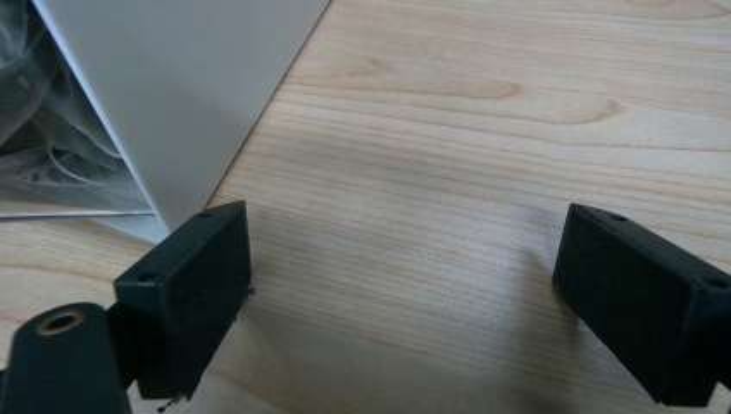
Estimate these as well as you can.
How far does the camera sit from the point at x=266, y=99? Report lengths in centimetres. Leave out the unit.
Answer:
12.4
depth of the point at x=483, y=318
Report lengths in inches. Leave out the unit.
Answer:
3.8
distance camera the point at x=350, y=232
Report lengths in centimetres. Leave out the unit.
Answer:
10.6
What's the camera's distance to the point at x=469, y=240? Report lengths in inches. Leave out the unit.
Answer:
4.1
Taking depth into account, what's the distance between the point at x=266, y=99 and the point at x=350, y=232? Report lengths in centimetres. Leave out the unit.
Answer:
5.5
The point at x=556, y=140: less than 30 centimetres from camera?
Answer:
yes
